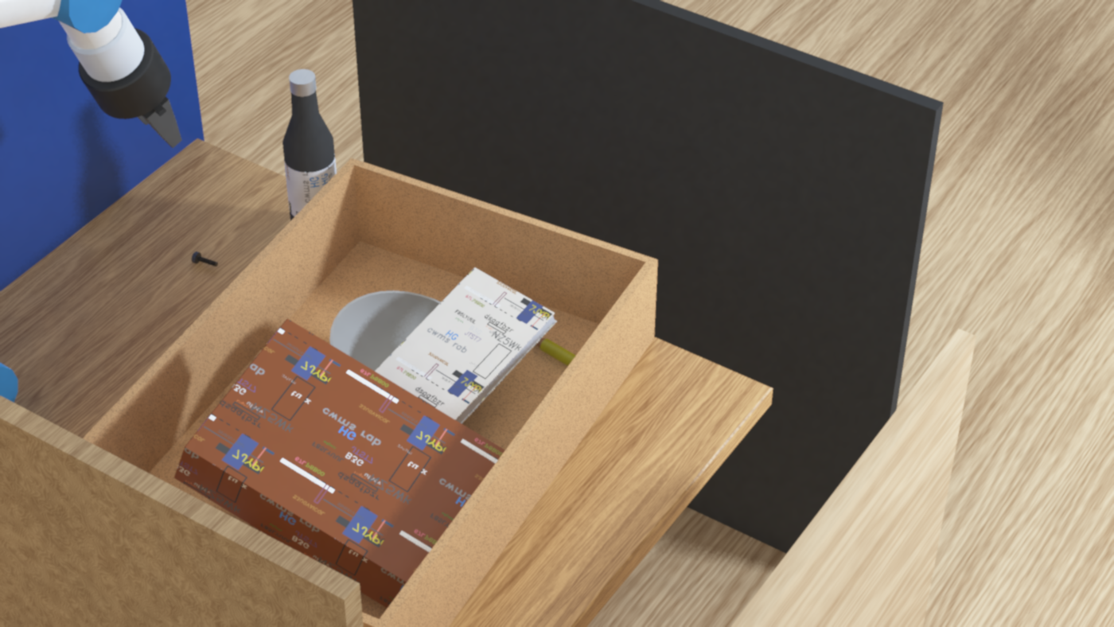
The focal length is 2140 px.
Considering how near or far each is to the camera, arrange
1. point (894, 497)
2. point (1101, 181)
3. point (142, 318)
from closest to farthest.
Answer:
point (894, 497) < point (142, 318) < point (1101, 181)

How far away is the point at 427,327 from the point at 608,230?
0.64 m

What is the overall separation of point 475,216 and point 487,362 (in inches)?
8.91

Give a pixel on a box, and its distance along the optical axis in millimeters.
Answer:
(336, 461), 2172 millimeters

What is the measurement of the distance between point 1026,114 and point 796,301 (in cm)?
129.1

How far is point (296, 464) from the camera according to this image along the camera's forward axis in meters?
2.15

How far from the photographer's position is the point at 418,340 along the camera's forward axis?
7.727ft

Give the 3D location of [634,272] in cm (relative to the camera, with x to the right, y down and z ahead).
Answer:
(8.7, -4.6, 240.8)

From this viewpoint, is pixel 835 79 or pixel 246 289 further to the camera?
pixel 835 79

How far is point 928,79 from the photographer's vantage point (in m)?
4.02

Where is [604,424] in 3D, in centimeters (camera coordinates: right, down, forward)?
(5.2, 12.3, 236.9)

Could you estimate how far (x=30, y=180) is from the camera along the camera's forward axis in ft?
8.21

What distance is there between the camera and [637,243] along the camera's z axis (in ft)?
9.63

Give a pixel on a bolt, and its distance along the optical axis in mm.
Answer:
(200, 258), 2562 mm

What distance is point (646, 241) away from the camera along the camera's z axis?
9.592 feet

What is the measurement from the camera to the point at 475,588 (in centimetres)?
219.0

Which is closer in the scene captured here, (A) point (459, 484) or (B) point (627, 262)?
(A) point (459, 484)

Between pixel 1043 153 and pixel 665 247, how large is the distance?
1.21 m

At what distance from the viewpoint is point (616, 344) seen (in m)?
2.35
